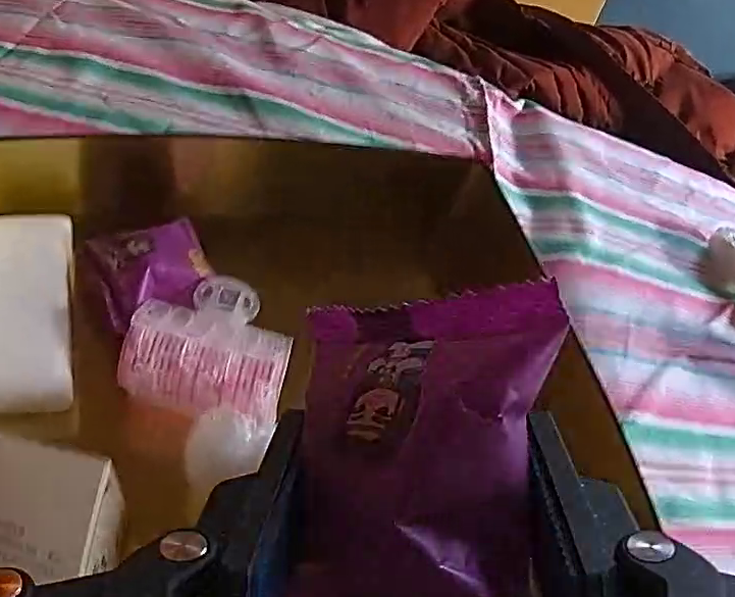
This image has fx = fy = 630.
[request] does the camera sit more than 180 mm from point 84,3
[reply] Yep.
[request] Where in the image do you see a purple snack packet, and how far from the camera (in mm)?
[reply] 429,446, 92 mm
